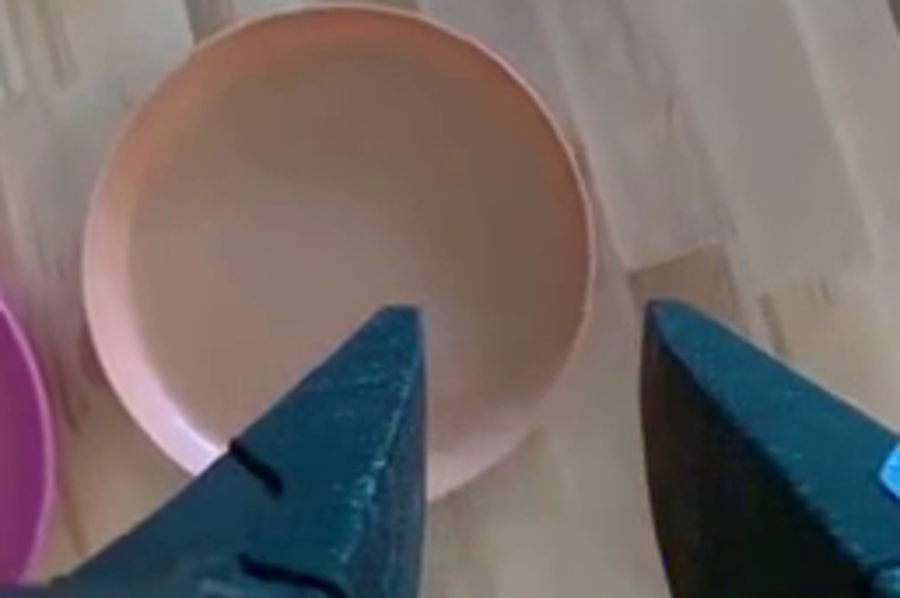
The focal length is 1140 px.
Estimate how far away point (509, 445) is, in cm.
40.3
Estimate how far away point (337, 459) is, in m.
0.07
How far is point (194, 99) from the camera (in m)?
0.43
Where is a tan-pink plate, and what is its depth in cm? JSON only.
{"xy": [344, 176], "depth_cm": 43.3}
